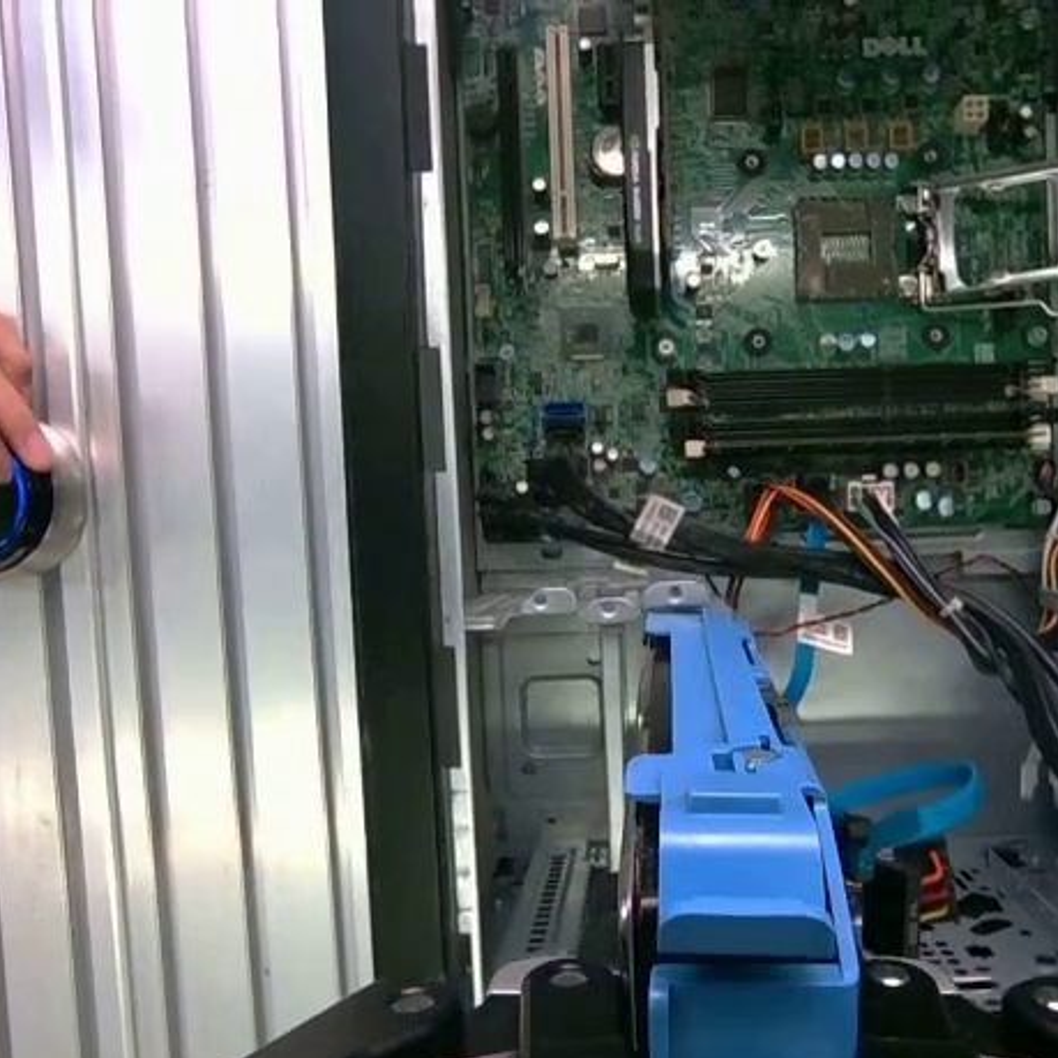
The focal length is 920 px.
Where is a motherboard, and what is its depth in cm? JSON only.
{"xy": [713, 321], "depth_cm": 38.3}
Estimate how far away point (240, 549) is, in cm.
40.5
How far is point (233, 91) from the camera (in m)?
0.397
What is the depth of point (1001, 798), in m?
0.410
